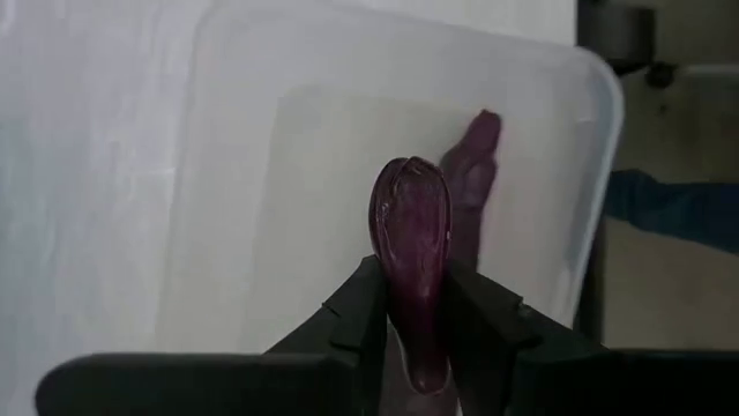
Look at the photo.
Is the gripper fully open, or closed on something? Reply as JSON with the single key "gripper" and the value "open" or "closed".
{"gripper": "closed"}

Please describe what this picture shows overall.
A black gripper holds a long, shiny, dark purple object that looks like an eggplant above a translucent plastic container. Another long purple object lies in the container below it. The container sits on a pale surface, and something dark blue shows against the blurry background on the right.

Is it the case that the dark purple eggplant at <407, 231> lies farther from the camera than the spot at <30, 193>? (yes/no)
no

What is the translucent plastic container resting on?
A pale, whitish surface

